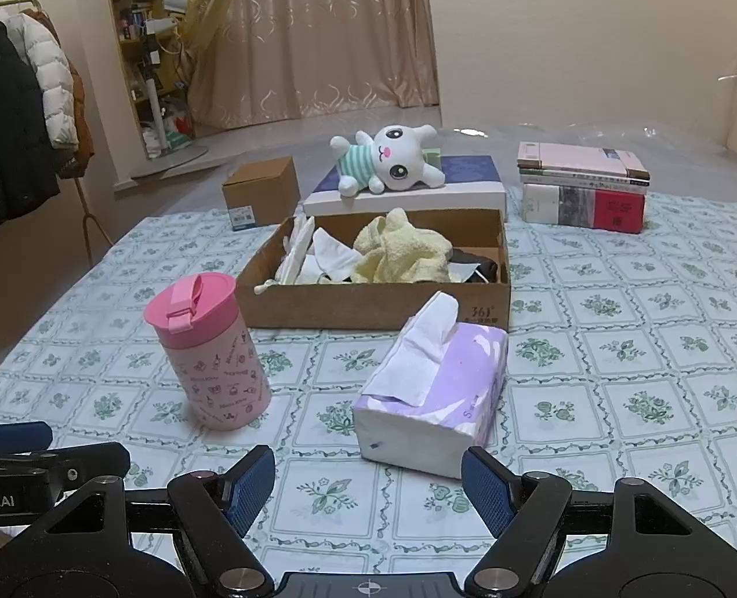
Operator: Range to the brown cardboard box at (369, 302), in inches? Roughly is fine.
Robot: Roughly 19 in from the viewpoint.
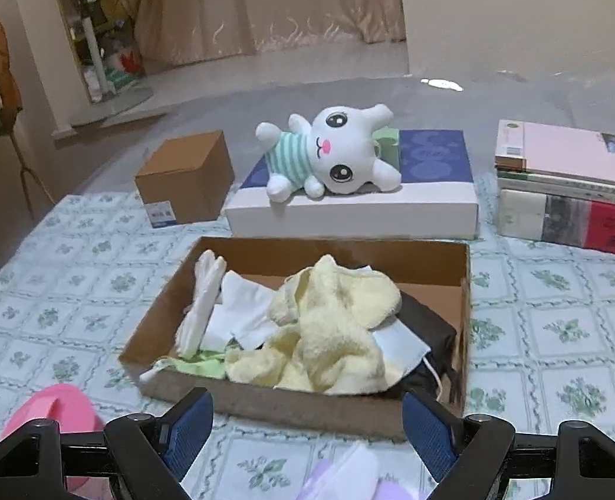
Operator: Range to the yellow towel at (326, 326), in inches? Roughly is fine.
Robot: Roughly 14 in from the viewpoint.
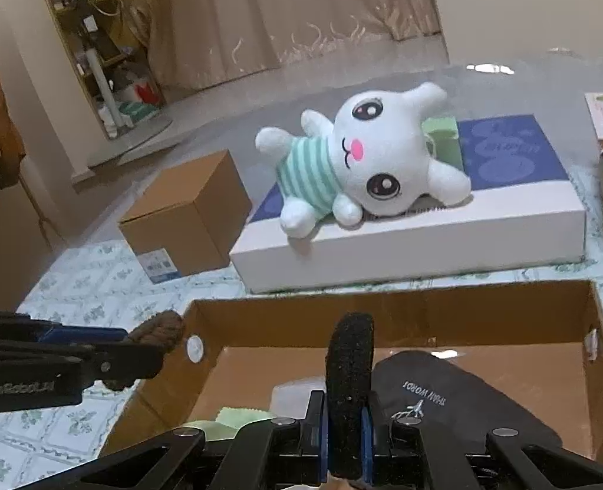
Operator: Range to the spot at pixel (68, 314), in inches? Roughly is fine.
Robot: Roughly 24 in from the viewpoint.
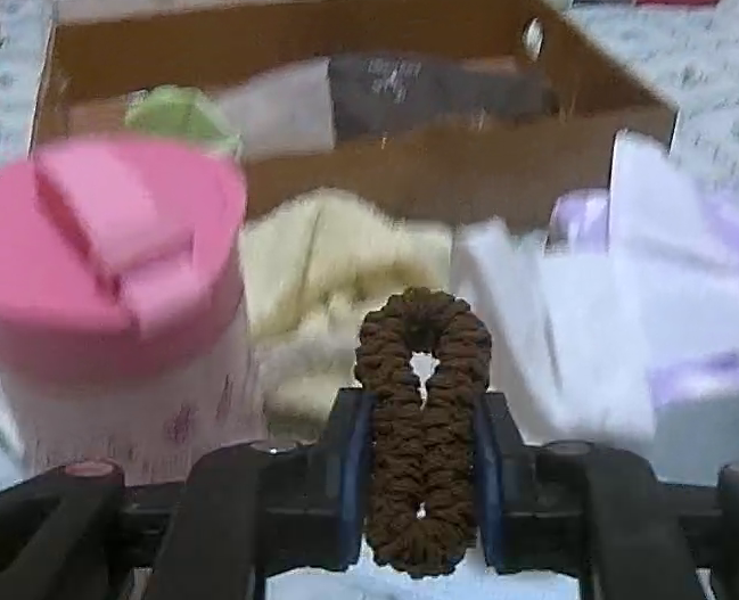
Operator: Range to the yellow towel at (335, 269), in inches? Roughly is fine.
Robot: Roughly 14 in from the viewpoint.
